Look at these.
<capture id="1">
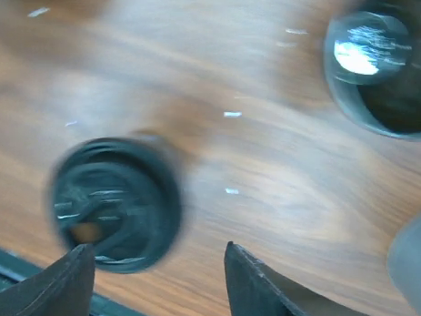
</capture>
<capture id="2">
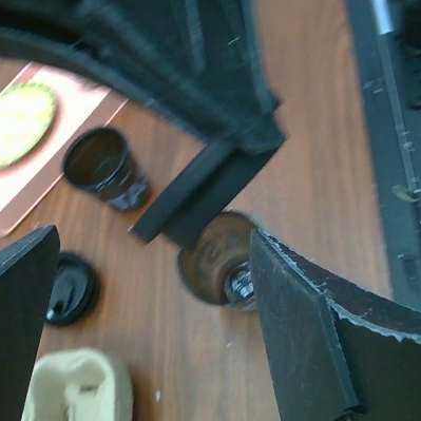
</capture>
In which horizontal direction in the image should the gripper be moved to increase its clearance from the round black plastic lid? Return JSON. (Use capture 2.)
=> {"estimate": "right"}
